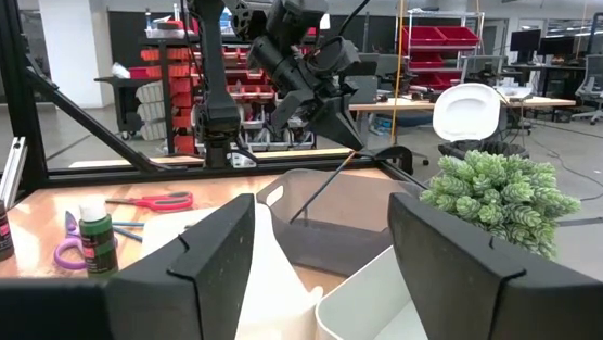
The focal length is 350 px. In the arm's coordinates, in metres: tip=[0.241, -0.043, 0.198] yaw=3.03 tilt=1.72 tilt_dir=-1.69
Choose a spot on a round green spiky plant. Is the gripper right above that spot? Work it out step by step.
Round green spiky plant: pixel (501, 201)
Where the gripper would land: below the picture
Gap right in the picture ~ 0.212 m
Gap up in the picture ~ 0.235 m
Picture right, in the arm's axes = (cos(yaw), sin(yaw)) = (cos(3.03), sin(3.03)) = (-0.994, 0.111)
Picture up, in the arm's axes = (-sin(yaw), cos(yaw)) = (-0.111, -0.994)
Move = gap right * picture right + gap up * picture up = 0.212 * (-0.994, 0.111) + 0.235 * (-0.111, -0.994) = (-0.237, -0.210) m
Target = tip + move = (0.241, -0.043) + (-0.237, -0.210) = (0.004, -0.253) m
Length of the move = sqrt((-0.237)**2 + (-0.210)**2) = 0.317 m
Lined up (within 0.02 m)? 0.317 >= 0.02, so no
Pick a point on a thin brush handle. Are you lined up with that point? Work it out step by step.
Thin brush handle: pixel (313, 196)
Where the gripper would land: below the picture
Gap right in the picture ~ 0.032 m
Gap up in the picture ~ 0.405 m
Picture right, in the arm's axes = (cos(yaw), sin(yaw)) = (cos(3.03), sin(3.03)) = (-0.994, 0.111)
Picture up, in the arm's axes = (-sin(yaw), cos(yaw)) = (-0.111, -0.994)
Move = gap right * picture right + gap up * picture up = 0.032 * (-0.994, 0.111) + 0.405 * (-0.111, -0.994) = (-0.077, -0.399) m
Target = tip + move = (0.241, -0.043) + (-0.077, -0.399) = (0.164, -0.442) m
Length of the move = sqrt((-0.077)**2 + (-0.399)**2) = 0.406 m
Lined up (within 0.02 m)? 0.406 >= 0.02, so no
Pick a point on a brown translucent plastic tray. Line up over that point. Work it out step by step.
Brown translucent plastic tray: pixel (342, 222)
Where the gripper would land: below the picture
Gap right in the picture ~ 0.075 m
Gap up in the picture ~ 0.394 m
Picture right, in the arm's axes = (cos(yaw), sin(yaw)) = (cos(3.03), sin(3.03)) = (-0.994, 0.111)
Picture up, in the arm's axes = (-sin(yaw), cos(yaw)) = (-0.111, -0.994)
Move = gap right * picture right + gap up * picture up = 0.075 * (-0.994, 0.111) + 0.394 * (-0.111, -0.994) = (-0.118, -0.383) m
Target = tip + move = (0.241, -0.043) + (-0.118, -0.383) = (0.123, -0.426) m
Length of the move = sqrt((-0.118)**2 + (-0.383)**2) = 0.401 m
Lined up already (within 0.02 m)? 0.401 >= 0.02, so no
